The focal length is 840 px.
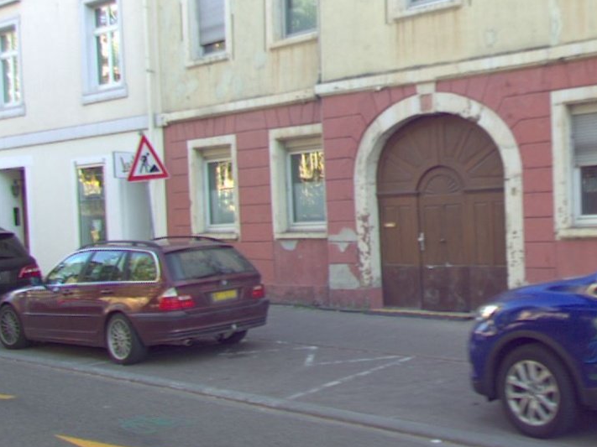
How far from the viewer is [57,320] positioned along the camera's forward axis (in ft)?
37.5

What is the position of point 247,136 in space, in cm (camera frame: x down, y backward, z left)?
(-153, -1554, 86)

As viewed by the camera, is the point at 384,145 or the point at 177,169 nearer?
the point at 384,145

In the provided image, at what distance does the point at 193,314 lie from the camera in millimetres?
10029

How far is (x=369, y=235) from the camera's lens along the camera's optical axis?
519 inches

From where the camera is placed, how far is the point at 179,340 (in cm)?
999

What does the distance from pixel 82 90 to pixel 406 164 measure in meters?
9.28

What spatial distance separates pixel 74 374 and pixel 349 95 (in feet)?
19.0

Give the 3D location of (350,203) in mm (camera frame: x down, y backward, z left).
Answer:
(-318, -13419, -852)

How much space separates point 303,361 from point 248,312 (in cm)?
111

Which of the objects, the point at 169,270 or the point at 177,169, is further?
the point at 177,169

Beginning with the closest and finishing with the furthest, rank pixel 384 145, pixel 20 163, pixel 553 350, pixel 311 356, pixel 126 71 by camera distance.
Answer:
pixel 553 350, pixel 311 356, pixel 384 145, pixel 126 71, pixel 20 163

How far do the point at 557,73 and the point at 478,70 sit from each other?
1.25 m

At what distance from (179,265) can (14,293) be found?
3177 millimetres

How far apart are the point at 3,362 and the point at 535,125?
7.57 m

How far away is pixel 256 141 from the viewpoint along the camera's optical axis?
607 inches

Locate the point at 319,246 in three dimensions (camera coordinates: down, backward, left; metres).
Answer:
(0.38, -14.29, -0.39)

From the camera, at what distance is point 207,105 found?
16397 millimetres

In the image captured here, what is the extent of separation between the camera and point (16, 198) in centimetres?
2243

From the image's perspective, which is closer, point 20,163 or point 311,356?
point 311,356

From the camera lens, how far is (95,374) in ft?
33.3

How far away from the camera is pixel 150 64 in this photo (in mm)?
17674

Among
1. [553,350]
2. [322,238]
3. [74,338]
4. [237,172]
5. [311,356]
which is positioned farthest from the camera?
[237,172]
